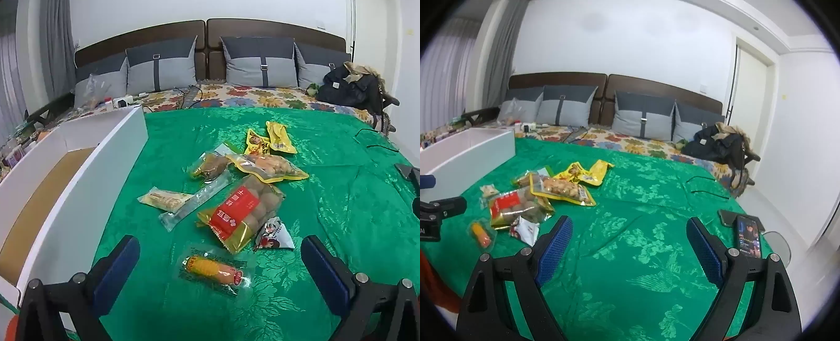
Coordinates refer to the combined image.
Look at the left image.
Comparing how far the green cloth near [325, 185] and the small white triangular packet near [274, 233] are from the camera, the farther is the green cloth.
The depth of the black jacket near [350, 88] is 39.5 in.
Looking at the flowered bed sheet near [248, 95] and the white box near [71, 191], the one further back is the flowered bed sheet.
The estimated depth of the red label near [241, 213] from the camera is 8.7 in.
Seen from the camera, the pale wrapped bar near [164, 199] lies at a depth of 10.8 in.
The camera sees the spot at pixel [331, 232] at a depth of 9.2 in.
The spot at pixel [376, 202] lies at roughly 10.4 in from the camera.
